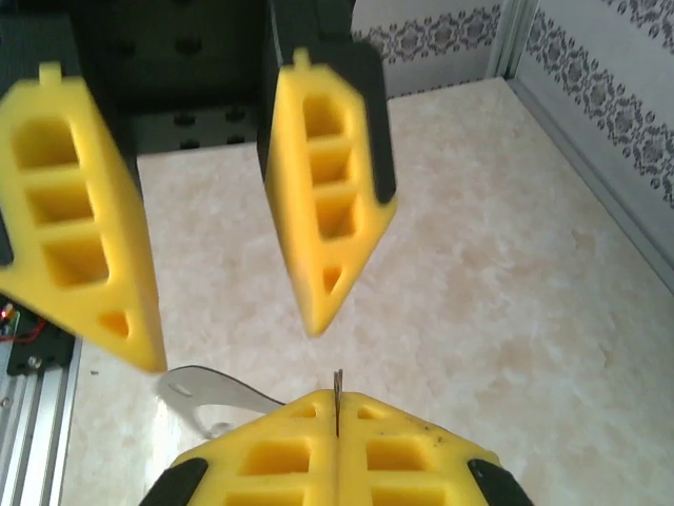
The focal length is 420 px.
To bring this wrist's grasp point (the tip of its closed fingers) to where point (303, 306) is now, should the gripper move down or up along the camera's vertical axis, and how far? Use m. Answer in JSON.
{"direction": "up", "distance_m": 0.022}

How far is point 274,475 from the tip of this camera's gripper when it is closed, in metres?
0.035

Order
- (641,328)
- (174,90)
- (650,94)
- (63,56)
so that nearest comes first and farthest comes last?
(63,56)
(174,90)
(641,328)
(650,94)

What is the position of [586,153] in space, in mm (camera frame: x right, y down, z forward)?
(383, -160, 632)

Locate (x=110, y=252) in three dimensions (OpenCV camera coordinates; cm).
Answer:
(-4.7, -0.1, 8.5)

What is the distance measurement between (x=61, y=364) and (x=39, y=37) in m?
0.511

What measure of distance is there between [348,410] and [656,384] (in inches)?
19.43

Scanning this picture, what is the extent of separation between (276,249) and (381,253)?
0.142 metres

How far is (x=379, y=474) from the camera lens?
6.0cm

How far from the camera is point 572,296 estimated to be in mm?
493

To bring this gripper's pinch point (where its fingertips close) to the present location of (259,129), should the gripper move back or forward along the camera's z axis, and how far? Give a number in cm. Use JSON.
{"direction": "forward", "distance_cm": 4.5}

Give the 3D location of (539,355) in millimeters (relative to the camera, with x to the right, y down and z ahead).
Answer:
(224, 109, 456)

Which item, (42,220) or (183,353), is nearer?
(42,220)

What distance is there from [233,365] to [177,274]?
0.157 m

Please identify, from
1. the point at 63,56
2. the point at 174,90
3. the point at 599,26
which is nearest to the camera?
the point at 63,56

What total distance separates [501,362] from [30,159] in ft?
1.527

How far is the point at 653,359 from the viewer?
1.456ft

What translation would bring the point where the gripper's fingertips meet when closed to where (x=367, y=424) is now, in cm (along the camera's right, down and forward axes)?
(0.5, -0.5, -1.9)

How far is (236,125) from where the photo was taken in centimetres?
13.9

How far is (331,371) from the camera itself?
46.4 centimetres

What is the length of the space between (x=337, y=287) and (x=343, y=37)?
0.060m

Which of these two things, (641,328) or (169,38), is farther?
(641,328)

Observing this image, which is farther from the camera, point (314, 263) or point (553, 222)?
point (553, 222)

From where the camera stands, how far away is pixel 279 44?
94 mm

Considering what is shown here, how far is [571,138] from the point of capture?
65.4 cm

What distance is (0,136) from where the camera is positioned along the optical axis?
78 millimetres

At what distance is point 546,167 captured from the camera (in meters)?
0.613
